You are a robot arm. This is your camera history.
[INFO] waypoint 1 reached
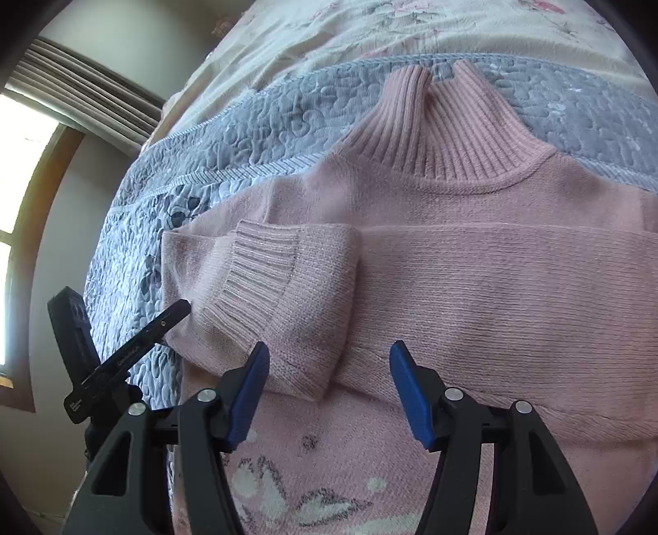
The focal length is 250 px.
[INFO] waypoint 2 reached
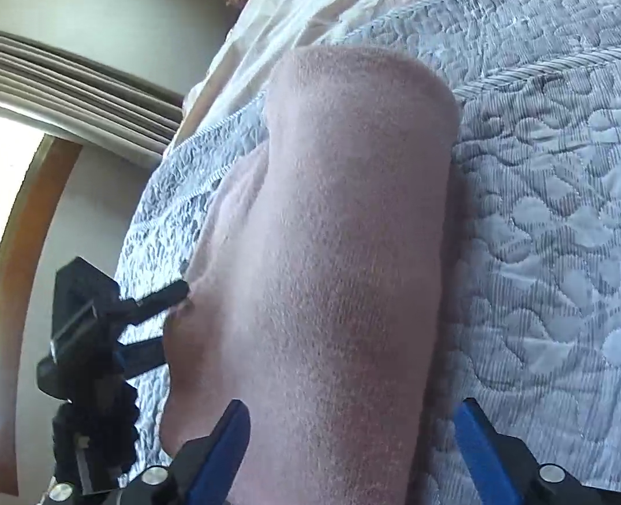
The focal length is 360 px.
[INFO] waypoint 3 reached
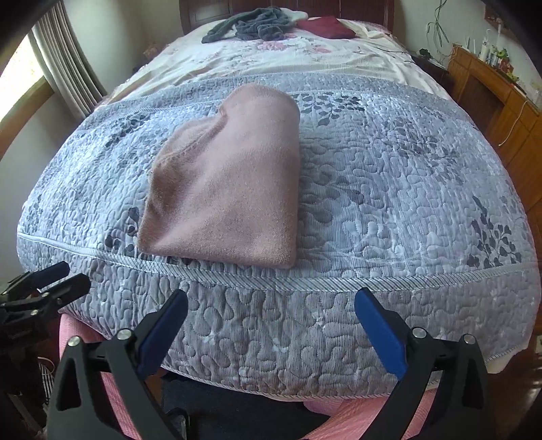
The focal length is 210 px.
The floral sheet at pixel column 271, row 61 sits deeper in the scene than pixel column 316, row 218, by 14 inches.
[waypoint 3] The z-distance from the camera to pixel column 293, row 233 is 9 inches.
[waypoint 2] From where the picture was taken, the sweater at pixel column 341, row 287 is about 6 inches away.
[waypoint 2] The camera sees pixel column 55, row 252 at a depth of 44 inches.
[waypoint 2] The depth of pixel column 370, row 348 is 6 inches.
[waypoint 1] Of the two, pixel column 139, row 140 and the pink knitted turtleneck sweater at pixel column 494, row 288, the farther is pixel column 139, row 140.
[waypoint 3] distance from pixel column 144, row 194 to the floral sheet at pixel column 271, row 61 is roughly 28 inches
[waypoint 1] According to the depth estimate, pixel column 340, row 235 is 7 inches from the camera.
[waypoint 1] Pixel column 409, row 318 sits 6 inches from the camera.
